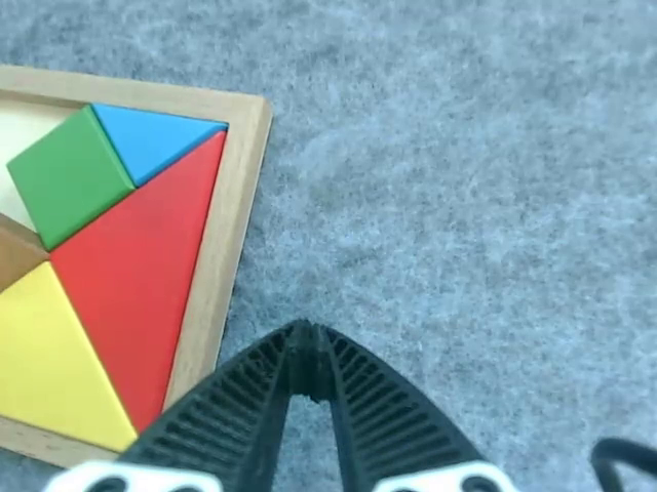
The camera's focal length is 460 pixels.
Query: i need the depth for the point at (526, 175)
Use centimeters.
Result: 13.4 centimeters
Query: i need the depth for the point at (179, 252)
Use centimeters.
Result: 13.6 centimeters
Query: i need the depth for the point at (315, 238)
Use centimeters.
Result: 14.0 centimeters
Query: i need the depth for the point at (448, 334)
Use centimeters.
Result: 13.1 centimeters
Query: i need the depth for the point at (67, 60)
Use centimeters.
Result: 16.4 centimeters
Query: i need the depth for the point at (112, 108)
Use centimeters.
Result: 14.7 centimeters
